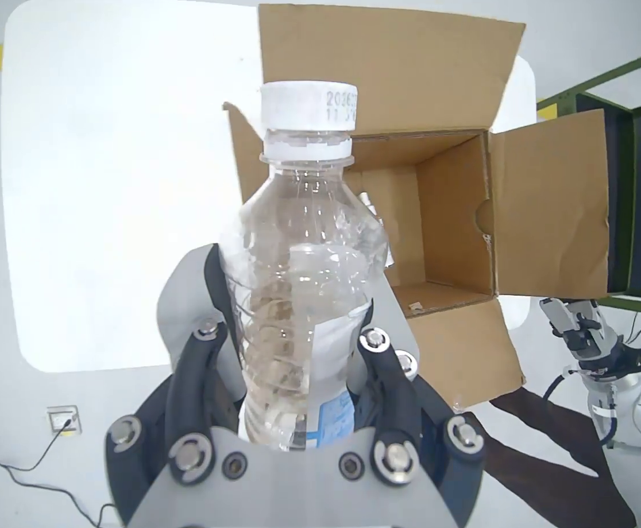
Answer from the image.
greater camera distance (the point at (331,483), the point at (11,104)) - the point at (11,104)
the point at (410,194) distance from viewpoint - 53.0 cm
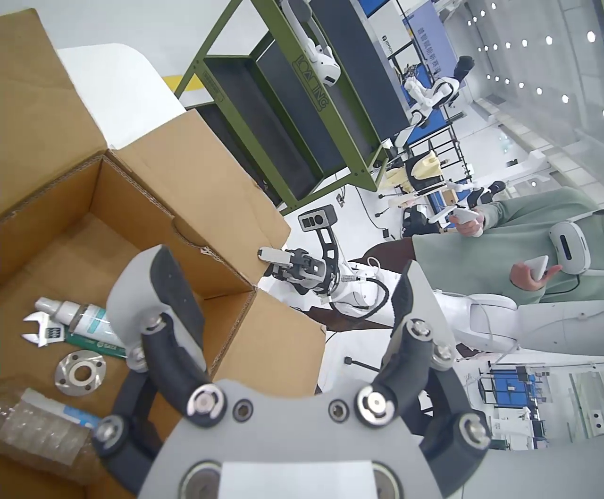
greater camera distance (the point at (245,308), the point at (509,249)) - the point at (509,249)
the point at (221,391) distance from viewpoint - 5.8 cm
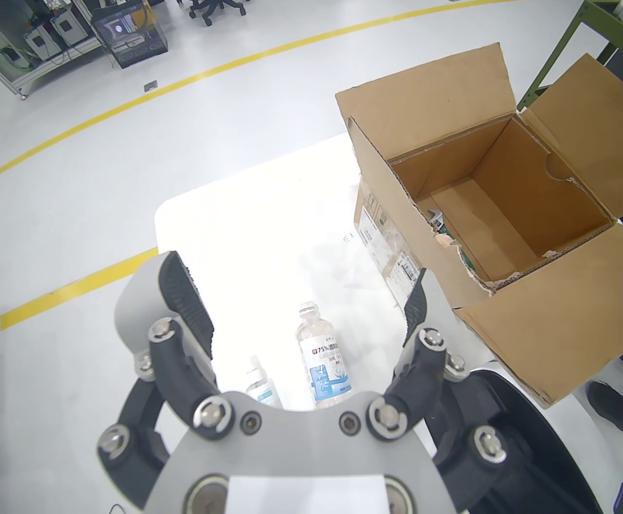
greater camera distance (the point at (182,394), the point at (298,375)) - the point at (298,375)
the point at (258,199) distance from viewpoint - 49.5 cm
